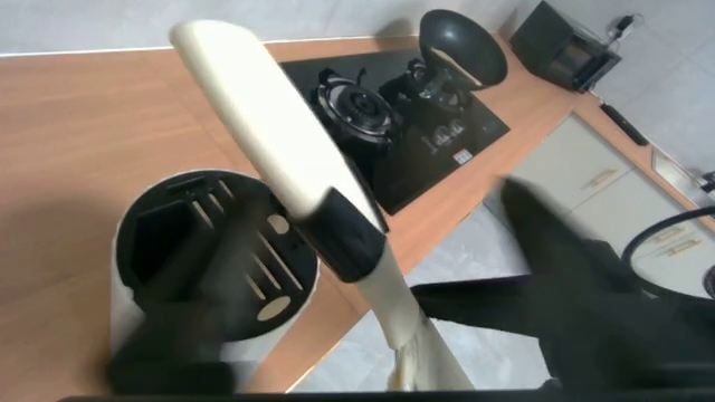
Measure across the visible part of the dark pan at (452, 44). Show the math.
Physical span ≈ 26.7 cm
Endpoints: (420, 26), (506, 74)
Apparent span = sqrt((506 - 420)^2 + (74 - 26)^2) = 98 px
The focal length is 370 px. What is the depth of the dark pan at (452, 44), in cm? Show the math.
Distance from the camera = focal length * physical span / apparent span = 370 * 26.7 / 98 = 100.8 cm
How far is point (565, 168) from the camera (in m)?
1.690
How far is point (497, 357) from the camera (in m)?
1.640
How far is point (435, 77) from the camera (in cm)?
90.9
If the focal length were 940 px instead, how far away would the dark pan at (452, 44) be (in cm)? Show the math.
Distance from the camera = focal length * physical span / apparent span = 940 * 26.7 / 98 = 256.1 cm
